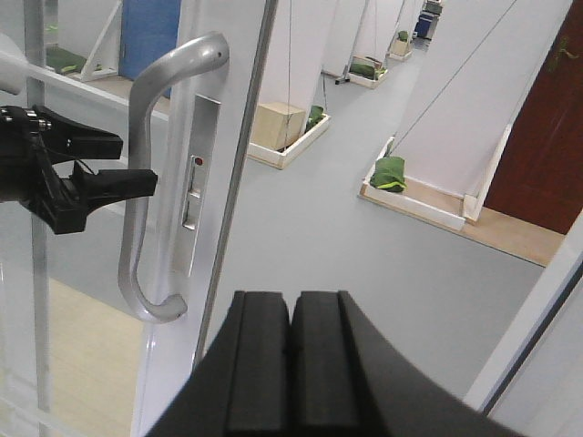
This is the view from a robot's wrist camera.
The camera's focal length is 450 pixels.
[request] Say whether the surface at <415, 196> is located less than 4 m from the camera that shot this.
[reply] Yep.
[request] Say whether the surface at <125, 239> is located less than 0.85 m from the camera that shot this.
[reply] Yep.
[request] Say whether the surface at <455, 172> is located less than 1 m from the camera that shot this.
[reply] Nope.
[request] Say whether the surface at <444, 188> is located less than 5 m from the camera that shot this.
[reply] Yep.
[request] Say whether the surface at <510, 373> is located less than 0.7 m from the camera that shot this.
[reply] Yep.
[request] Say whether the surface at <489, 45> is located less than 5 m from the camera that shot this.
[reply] Yep.
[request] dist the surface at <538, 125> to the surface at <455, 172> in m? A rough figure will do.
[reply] I'd say 0.6 m.
